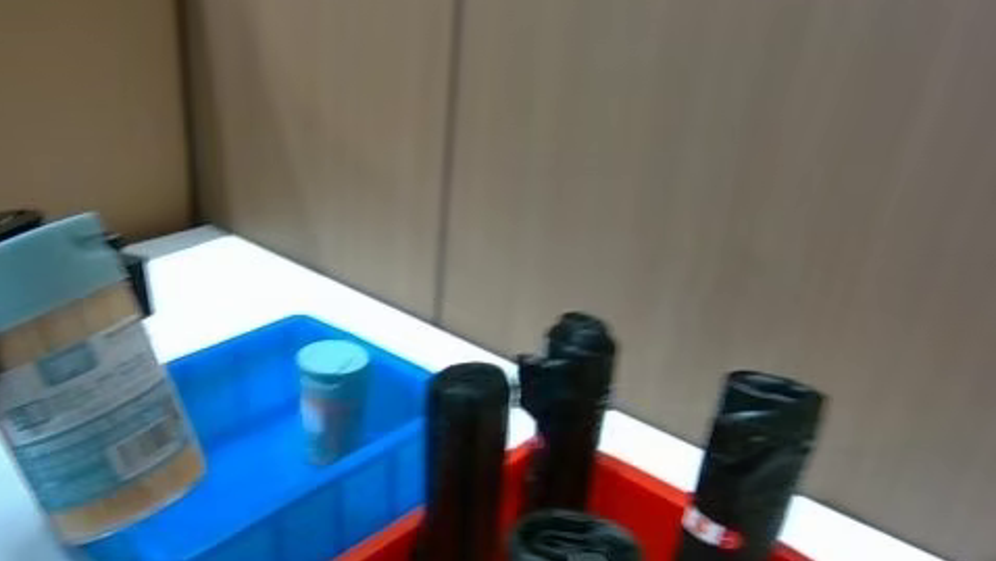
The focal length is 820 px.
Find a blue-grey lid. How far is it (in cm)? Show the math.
Position in the image: (23, 278)
Edges: (5, 240), (35, 315)
Apparent size = sqrt((35 - 5)^2 + (315 - 240)^2) = 81 px
Actual size: about 2.0 cm
Distance = focal length * actual size / apparent size = 820 * 2.0 / 81 = 20.2 cm
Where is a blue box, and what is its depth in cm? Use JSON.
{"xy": [265, 518], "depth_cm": 43.1}
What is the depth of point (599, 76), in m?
0.592
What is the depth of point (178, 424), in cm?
23.0
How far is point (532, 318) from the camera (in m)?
0.704
